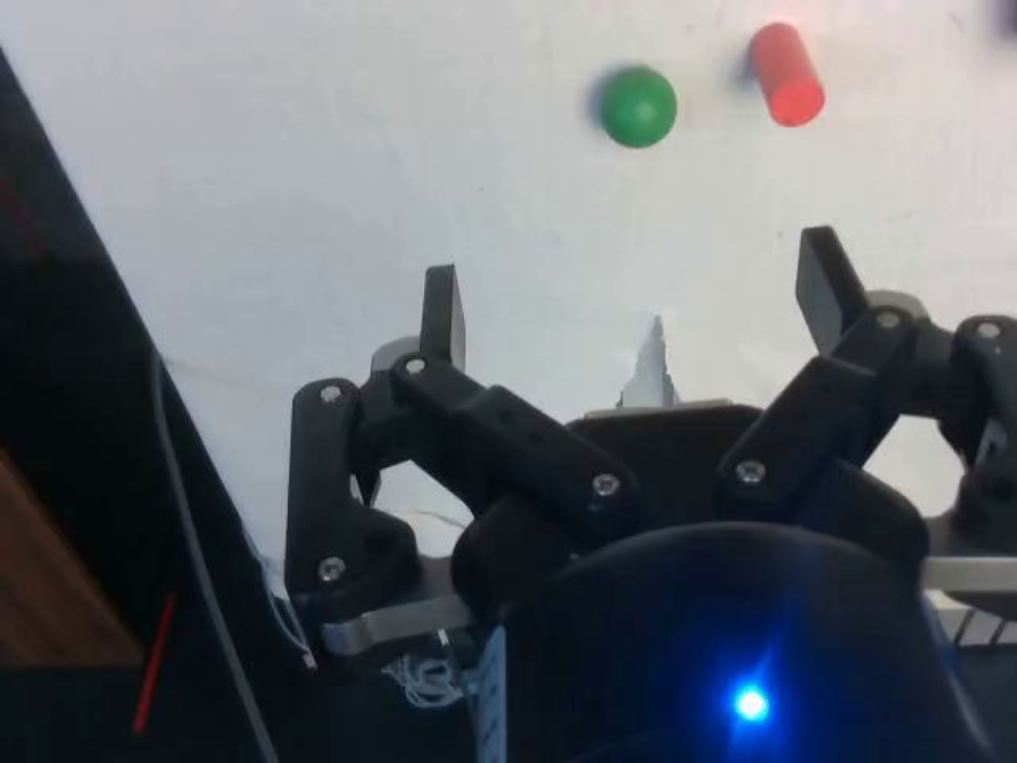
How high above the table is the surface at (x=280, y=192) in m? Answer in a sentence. Relative to the table, the height of the surface at (x=280, y=192) is 0.000 m.
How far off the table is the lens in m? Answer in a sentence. The camera is 0.515 m above the table.
